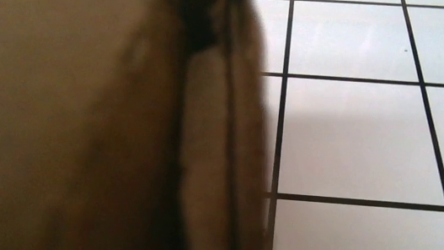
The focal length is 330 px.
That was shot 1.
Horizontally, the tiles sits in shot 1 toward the right.
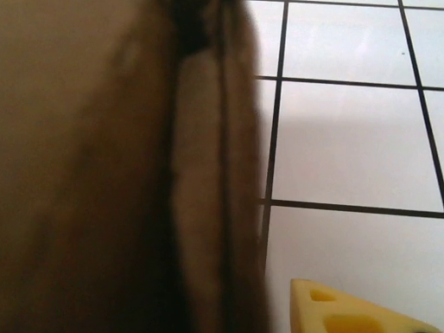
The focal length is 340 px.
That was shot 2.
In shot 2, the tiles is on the right.
